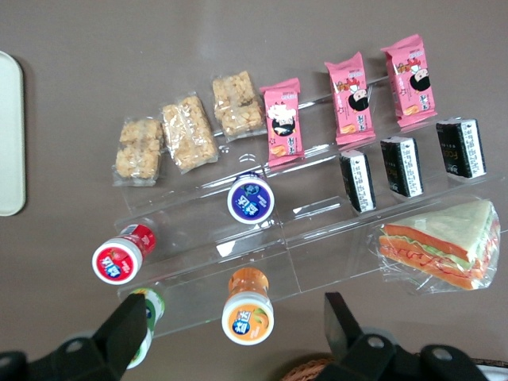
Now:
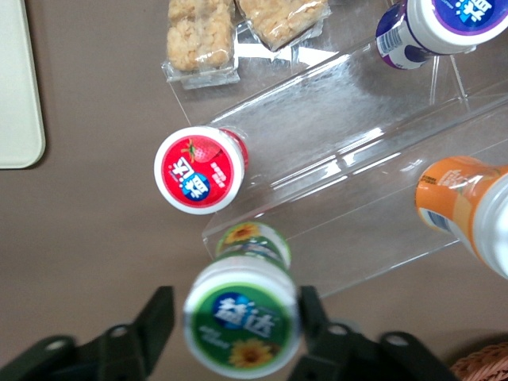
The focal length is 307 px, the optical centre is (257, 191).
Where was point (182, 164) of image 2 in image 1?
[107, 260]
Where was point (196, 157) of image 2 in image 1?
[115, 257]
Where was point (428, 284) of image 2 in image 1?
[276, 319]
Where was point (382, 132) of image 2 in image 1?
hidden
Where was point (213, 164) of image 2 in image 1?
[123, 261]
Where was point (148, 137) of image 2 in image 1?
[99, 206]
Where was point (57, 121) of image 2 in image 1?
[36, 186]
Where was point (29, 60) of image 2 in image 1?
[21, 146]
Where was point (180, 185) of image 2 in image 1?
[105, 269]
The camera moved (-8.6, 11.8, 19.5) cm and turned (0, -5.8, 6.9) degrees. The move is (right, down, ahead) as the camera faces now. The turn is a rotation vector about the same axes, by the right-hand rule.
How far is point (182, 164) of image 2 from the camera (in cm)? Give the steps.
Match in image 1: (107, 260)
Lens distortion: small
Corrected for the turn = (107, 260) rotated by (0, 5.8, -6.9) degrees = (153, 272)
Disparity in y = 272 - 164 = 108 px
Pixels from centre = 272 - 191 = 81 px
Depth = (focal length * move down - pixels from centre * move ahead) / disparity = (307 * 11.8 - 81 * 19.5) / 108 = (3622.6 - 1579.5) / 108 = 2043.1 / 108 = 18.9 cm
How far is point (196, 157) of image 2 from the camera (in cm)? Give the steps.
Match in image 1: (115, 257)
Lens distortion: small
Corrected for the turn = (115, 257) rotated by (0, 5.8, -6.9) degrees = (160, 269)
Disparity in y = 269 - 157 = 112 px
Pixels from centre = 269 - 191 = 78 px
Depth = (focal length * move down - pixels from centre * move ahead) / disparity = (307 * 11.8 - 78 * 19.5) / 112 = (3622.6 - 1521) / 112 = 2101.6 / 112 = 18.8 cm
